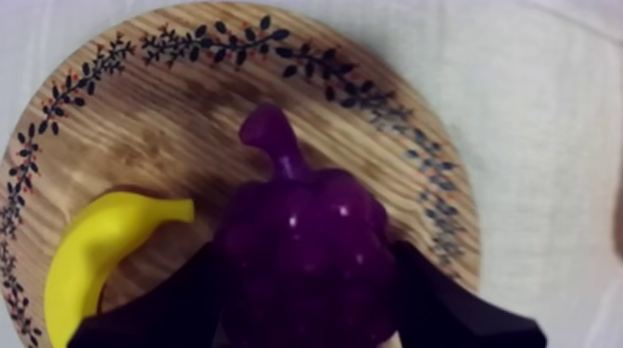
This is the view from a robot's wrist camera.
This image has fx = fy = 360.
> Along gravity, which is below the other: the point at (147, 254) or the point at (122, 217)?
The point at (147, 254)
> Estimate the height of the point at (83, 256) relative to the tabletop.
~29 millimeters
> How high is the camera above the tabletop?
~183 millimeters
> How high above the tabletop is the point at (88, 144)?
~0 millimeters
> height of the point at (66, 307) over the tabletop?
~32 millimeters
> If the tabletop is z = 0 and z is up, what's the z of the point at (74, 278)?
~31 millimeters
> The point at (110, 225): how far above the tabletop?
~25 millimeters
